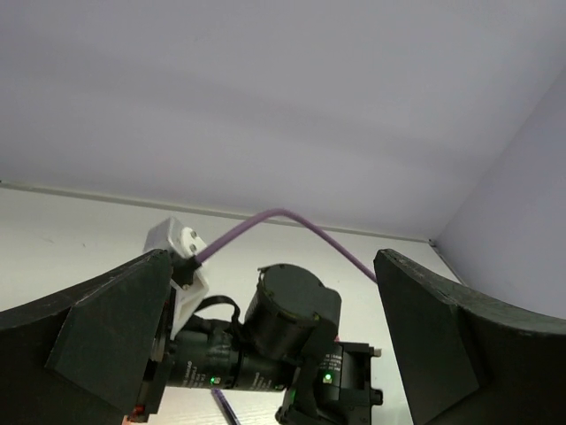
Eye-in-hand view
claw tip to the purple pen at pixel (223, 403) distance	39.9 cm
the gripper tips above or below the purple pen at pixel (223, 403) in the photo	above
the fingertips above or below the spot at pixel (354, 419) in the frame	above
